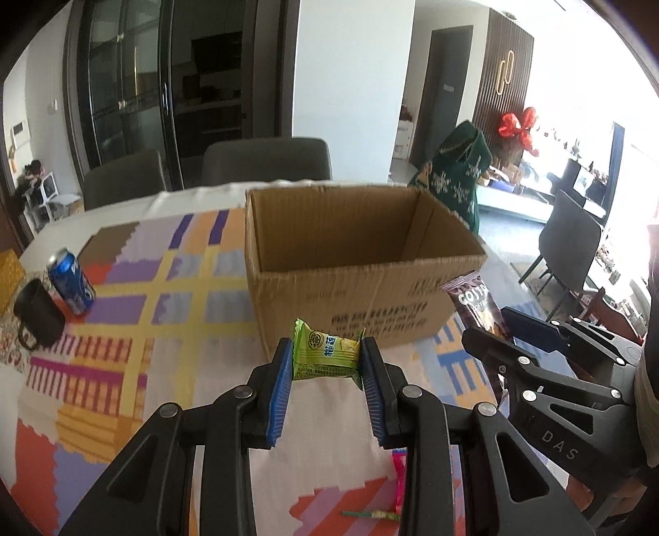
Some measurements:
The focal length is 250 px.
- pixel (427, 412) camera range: 66mm
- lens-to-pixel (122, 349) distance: 259mm
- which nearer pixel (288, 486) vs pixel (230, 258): Pixel (288, 486)
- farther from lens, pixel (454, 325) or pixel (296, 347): Pixel (454, 325)
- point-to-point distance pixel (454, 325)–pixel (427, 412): 316mm
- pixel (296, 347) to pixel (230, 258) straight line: 331mm
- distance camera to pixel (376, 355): 104mm
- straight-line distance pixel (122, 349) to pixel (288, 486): 279mm
